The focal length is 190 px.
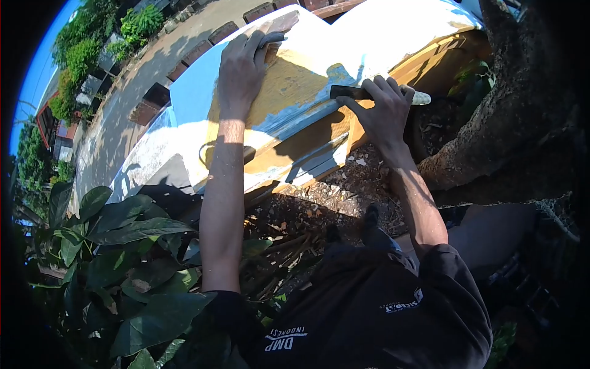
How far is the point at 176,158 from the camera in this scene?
419mm

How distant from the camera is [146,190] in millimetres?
454

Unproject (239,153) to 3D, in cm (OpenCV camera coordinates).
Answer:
(-9.4, -3.9, 29.3)

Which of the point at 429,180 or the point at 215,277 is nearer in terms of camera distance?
the point at 215,277

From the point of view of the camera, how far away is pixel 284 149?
57.5 cm

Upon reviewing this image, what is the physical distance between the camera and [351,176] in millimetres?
1417

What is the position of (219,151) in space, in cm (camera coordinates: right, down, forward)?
(-12.5, -4.2, 27.8)

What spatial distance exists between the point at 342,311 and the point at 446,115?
134.2cm

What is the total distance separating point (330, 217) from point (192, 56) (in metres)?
1.336

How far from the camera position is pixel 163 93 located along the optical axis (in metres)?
0.563

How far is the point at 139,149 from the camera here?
444mm

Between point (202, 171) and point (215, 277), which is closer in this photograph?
point (215, 277)

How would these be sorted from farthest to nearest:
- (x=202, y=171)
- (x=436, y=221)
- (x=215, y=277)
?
(x=202, y=171)
(x=436, y=221)
(x=215, y=277)

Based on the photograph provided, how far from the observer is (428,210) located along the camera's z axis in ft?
0.926

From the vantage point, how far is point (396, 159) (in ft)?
0.963

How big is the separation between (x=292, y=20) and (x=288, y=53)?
0.079 metres

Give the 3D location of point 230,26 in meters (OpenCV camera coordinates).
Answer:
(-0.228, -0.511, 0.456)

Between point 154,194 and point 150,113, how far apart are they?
0.376 metres

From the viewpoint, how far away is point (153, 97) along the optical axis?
0.535 m

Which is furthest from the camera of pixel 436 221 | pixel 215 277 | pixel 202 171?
pixel 202 171

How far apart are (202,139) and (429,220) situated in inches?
18.14

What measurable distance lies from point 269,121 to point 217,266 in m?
0.263

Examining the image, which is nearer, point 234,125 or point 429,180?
point 234,125
